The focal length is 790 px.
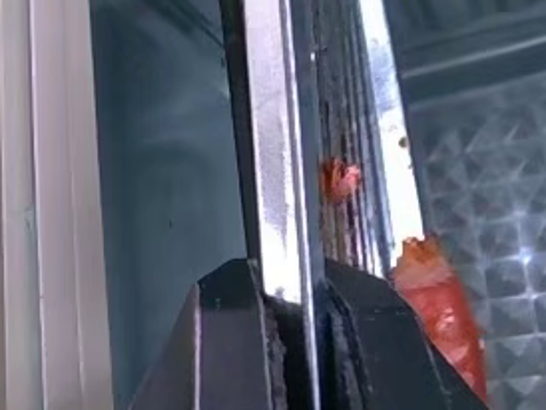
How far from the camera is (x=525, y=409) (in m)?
0.272

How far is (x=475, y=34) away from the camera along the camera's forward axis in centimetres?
30.6

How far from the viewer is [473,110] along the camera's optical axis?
31.2 centimetres

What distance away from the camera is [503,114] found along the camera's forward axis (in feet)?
1.012

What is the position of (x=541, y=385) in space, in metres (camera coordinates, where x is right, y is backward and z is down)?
(0.088, -0.274, 0.060)

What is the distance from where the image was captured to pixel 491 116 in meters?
0.309

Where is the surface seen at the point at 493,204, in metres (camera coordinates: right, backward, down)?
(0.079, -0.302, 0.000)

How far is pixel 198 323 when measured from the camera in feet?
0.239

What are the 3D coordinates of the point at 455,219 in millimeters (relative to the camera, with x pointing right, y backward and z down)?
(67, -306, 6)

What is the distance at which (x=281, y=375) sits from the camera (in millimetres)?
70

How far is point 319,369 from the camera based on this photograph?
0.245 ft

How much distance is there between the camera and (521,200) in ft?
0.981
